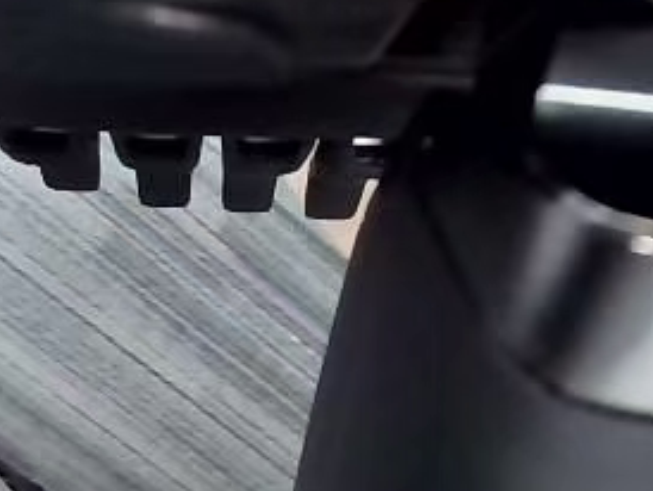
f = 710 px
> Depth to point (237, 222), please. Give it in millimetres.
approximately 625 mm
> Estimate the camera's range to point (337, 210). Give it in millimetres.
approximately 135 mm
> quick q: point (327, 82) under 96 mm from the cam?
yes
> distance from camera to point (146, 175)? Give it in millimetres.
approximately 137 mm
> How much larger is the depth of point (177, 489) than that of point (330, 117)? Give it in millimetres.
approximately 491 mm
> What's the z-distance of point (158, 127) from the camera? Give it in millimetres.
approximately 79 mm
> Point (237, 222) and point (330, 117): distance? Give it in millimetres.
approximately 554 mm
